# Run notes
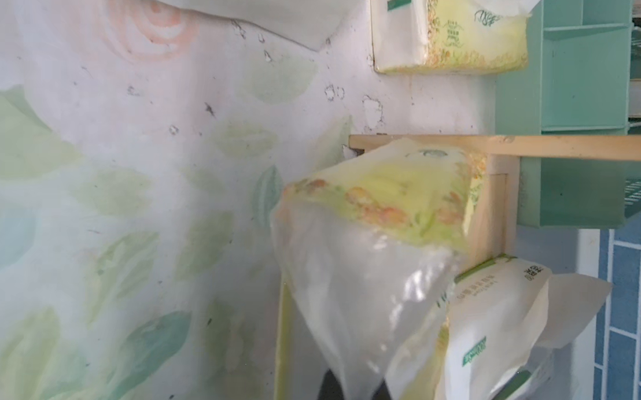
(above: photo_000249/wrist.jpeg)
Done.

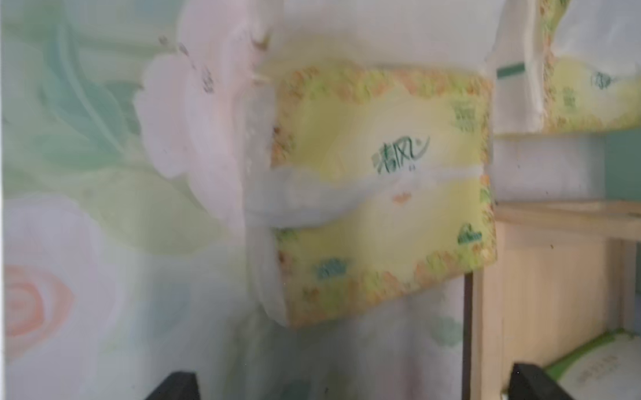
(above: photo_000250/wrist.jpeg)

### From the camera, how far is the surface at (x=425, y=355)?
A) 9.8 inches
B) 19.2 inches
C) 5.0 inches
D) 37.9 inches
A

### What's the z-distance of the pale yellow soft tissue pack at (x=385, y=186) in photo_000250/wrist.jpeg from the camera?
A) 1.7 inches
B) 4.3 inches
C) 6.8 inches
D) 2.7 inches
C

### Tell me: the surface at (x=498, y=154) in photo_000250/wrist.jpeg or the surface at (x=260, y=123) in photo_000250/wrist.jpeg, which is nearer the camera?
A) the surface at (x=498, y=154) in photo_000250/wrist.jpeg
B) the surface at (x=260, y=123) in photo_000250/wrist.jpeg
B

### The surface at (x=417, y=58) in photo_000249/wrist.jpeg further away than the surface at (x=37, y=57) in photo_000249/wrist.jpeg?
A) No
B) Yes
B

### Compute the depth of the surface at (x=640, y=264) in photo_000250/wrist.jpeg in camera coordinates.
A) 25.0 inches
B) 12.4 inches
B

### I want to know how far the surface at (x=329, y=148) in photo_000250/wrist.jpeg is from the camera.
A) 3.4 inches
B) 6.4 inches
B

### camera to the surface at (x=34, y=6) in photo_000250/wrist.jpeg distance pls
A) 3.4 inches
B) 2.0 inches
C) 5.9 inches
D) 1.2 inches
C

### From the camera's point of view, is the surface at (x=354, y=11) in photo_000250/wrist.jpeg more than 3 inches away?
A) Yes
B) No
A

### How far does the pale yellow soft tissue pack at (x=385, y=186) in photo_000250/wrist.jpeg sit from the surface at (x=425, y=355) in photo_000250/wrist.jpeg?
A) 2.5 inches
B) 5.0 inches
B

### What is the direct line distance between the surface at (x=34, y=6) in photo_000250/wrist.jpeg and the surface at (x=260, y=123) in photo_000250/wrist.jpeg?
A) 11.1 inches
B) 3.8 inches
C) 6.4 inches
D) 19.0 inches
B

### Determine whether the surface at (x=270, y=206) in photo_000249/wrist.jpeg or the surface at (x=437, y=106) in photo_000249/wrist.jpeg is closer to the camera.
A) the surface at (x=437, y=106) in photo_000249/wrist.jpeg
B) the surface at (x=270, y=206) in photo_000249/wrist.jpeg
B

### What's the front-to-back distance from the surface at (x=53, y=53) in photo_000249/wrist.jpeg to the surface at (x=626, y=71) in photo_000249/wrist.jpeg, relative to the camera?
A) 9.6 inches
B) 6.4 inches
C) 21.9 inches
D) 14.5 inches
B

